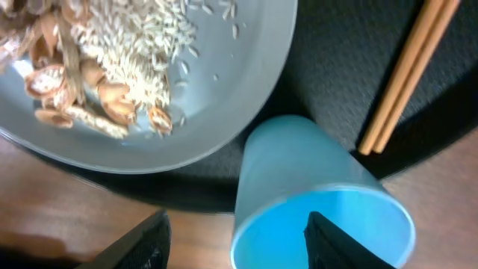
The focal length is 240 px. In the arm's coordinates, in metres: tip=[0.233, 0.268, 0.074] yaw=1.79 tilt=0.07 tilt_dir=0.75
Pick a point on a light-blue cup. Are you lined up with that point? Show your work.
Light-blue cup: pixel (299, 172)
Where the gripper would land: (236, 222)
Error right in the image ≈ 0.025 m
Error up in the image ≈ 0.018 m
Image right, in the arm's axes = (cos(yaw), sin(yaw)) = (cos(1.79), sin(1.79)) = (-0.217, 0.976)
Image up, in the arm's axes = (-sin(yaw), cos(yaw)) = (-0.976, -0.217)
Move = error right × image right + error up × image up = 0.025 × (-0.217, 0.976) + 0.018 × (-0.976, -0.217) = (-0.023, 0.020) m
Target = tip + move = (0.233, 0.268) + (-0.023, 0.020) = (0.210, 0.288) m
Distance to move = √((-0.023)² + 0.020²) = 0.030 m
Lined up (within 0.02 m)? 0.030 ≥ 0.02, so no
